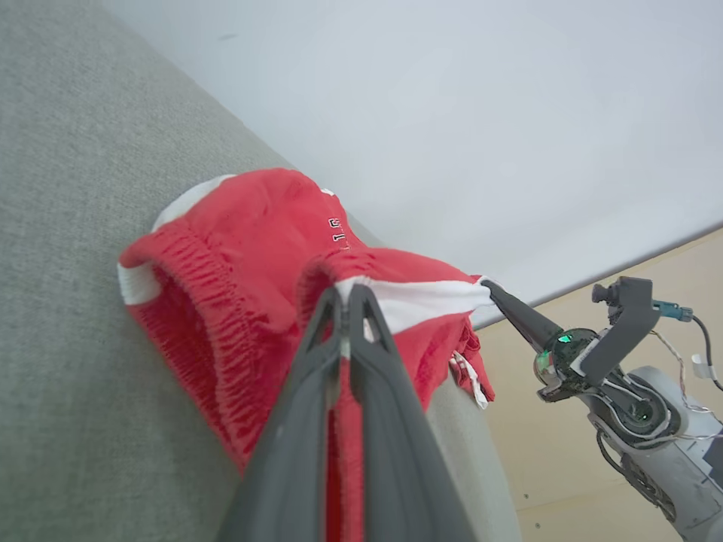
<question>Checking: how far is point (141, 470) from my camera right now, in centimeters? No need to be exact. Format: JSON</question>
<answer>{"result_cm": 11}</answer>
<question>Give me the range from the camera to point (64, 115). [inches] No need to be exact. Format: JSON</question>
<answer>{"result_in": 6}</answer>
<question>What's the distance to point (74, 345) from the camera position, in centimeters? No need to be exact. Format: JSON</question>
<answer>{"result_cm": 11}</answer>
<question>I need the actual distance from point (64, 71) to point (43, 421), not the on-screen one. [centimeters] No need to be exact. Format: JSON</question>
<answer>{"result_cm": 15}</answer>
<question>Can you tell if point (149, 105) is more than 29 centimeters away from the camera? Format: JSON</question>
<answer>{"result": false}</answer>
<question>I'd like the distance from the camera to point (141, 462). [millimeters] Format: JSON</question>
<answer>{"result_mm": 114}</answer>
